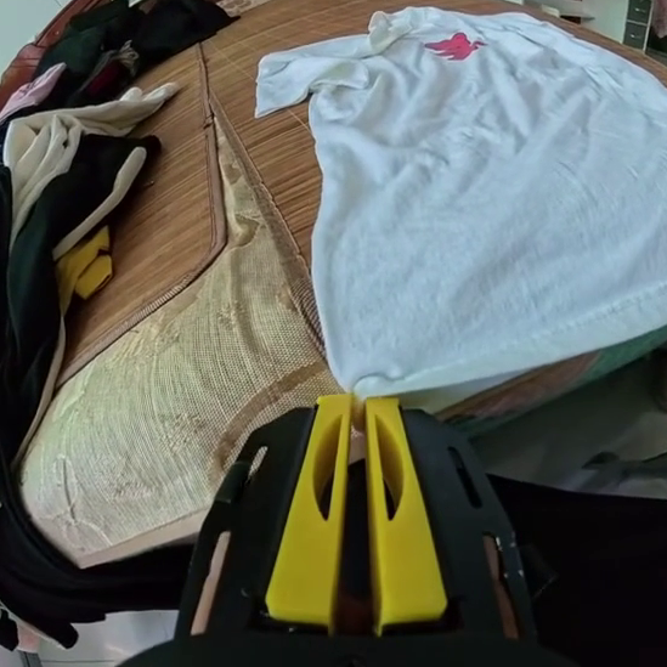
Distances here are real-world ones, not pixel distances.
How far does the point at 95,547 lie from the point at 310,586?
10.30 inches

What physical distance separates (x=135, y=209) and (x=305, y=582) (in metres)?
0.477

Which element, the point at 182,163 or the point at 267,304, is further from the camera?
the point at 182,163

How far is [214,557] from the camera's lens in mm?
61

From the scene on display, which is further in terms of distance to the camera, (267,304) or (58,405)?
(58,405)

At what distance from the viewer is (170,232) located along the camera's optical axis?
1.089 feet

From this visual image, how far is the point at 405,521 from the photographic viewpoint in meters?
0.070

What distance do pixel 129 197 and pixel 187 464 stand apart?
0.425m

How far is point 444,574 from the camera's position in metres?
0.057

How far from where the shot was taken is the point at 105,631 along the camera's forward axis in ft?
2.172

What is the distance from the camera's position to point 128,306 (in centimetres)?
29.2

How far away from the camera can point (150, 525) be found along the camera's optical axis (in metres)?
0.183

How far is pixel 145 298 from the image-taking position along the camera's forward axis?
11.17 inches

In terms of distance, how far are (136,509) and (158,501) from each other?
0.025 meters

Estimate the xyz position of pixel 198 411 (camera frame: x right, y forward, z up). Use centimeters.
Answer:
(-7.4, 17.6, -4.0)

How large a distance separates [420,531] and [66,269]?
1.423ft

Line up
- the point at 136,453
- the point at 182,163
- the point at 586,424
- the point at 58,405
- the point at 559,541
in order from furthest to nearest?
the point at 586,424 → the point at 182,163 → the point at 58,405 → the point at 136,453 → the point at 559,541

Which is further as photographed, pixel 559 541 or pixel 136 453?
pixel 136 453

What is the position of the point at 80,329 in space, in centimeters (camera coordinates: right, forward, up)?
(-26.6, 31.1, 1.7)

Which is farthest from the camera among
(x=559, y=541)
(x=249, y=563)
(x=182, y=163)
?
(x=182, y=163)

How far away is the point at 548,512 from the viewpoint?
5.53 inches

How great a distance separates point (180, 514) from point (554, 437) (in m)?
0.758

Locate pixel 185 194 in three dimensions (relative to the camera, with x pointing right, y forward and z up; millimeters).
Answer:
(-167, 365, 163)
